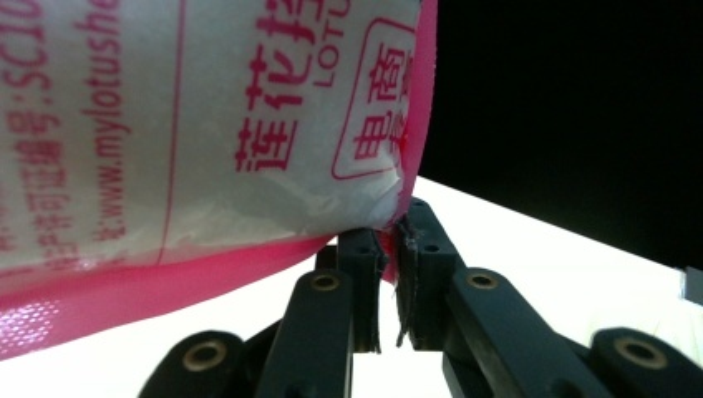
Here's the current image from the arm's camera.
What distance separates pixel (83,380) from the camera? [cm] 15.1
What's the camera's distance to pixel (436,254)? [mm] 77
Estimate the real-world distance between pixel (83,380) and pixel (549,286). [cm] 25.9
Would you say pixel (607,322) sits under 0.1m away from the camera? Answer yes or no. no
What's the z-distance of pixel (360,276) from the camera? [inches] 3.2
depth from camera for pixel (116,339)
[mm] 171
